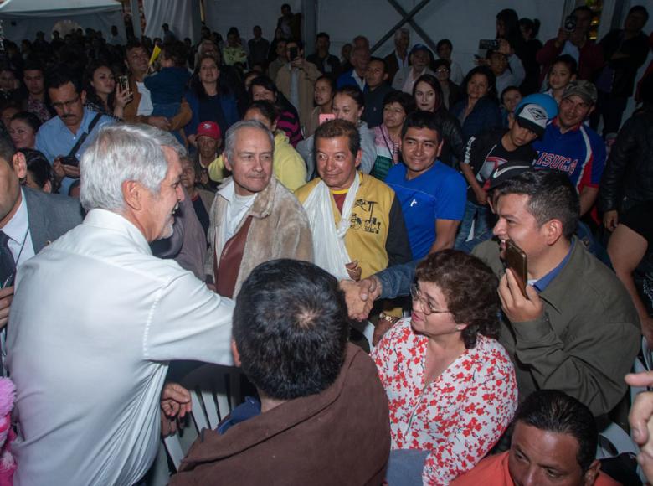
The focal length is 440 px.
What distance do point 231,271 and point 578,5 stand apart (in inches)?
355

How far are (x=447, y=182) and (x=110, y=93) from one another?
4323mm

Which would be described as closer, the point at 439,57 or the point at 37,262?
the point at 37,262

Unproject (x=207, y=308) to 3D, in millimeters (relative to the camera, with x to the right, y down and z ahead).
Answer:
(-423, 233, 1544)

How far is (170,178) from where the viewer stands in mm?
1721

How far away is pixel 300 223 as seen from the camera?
103 inches

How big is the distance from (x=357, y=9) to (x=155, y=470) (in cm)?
1170

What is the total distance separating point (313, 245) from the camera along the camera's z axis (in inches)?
113

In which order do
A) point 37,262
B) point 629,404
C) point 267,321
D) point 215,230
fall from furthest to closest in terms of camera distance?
1. point 215,230
2. point 629,404
3. point 37,262
4. point 267,321

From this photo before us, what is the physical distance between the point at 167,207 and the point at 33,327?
610 millimetres

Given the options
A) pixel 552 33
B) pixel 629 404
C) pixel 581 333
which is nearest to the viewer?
pixel 581 333

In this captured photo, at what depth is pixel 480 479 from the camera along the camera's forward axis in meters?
1.81

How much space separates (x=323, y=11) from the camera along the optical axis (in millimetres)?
11688

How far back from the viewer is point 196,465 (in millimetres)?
1166

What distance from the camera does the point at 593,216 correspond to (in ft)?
14.7

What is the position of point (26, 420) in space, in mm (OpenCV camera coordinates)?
(-1032, 609, 1497)

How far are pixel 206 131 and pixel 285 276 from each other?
343 centimetres

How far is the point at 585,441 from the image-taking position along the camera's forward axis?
163cm

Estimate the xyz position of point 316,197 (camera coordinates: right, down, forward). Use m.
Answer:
(-0.07, -0.31, 2.98)

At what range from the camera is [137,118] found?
5.11 meters

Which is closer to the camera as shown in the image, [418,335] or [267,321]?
[267,321]

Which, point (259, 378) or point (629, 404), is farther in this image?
point (629, 404)

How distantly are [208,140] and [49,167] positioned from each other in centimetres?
154
